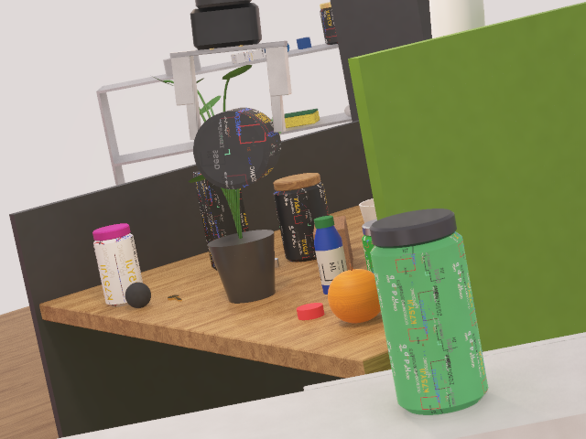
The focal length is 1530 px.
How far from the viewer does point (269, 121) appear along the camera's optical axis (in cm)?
176.5

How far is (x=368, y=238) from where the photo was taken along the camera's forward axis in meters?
2.256

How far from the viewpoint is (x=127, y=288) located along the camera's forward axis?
2.501 meters

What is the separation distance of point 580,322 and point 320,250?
1.597ft

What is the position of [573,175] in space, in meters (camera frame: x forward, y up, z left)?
(1.974, 0.057, -0.362)

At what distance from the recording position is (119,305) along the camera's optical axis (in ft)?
8.363

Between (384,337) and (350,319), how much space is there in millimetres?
97

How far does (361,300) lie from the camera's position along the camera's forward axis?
2.094 m

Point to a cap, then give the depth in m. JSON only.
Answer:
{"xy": [310, 311], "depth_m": 2.203}

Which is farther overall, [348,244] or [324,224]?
[348,244]

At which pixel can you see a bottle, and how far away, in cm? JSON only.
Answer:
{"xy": [329, 251], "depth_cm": 232.9}

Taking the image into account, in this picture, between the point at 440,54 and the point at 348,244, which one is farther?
the point at 348,244

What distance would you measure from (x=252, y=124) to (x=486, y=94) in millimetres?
340

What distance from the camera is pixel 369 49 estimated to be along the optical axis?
362.4 cm

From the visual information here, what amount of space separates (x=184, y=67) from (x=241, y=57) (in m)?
2.593

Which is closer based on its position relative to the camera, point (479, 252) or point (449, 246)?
point (449, 246)

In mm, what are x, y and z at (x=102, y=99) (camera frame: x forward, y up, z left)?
(4337, 341, 541)

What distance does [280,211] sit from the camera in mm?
2634

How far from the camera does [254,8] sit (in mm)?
1722
